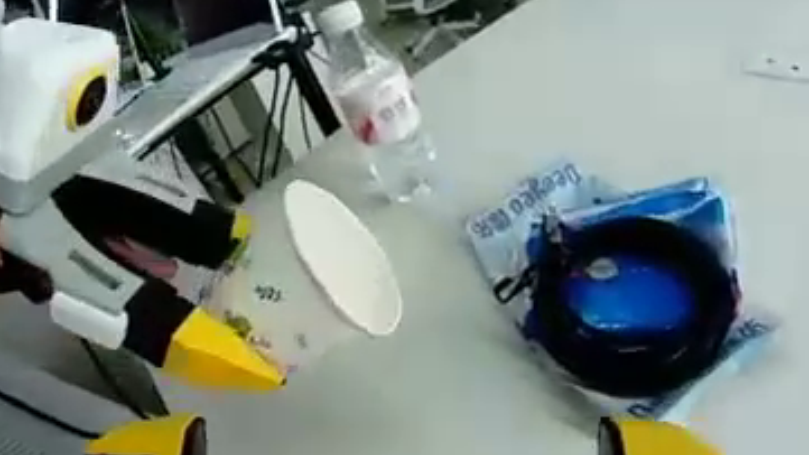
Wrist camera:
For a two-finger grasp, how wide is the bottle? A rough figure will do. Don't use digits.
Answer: Sixty millimetres.
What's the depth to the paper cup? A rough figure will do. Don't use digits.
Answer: One hundred sixty-five millimetres.
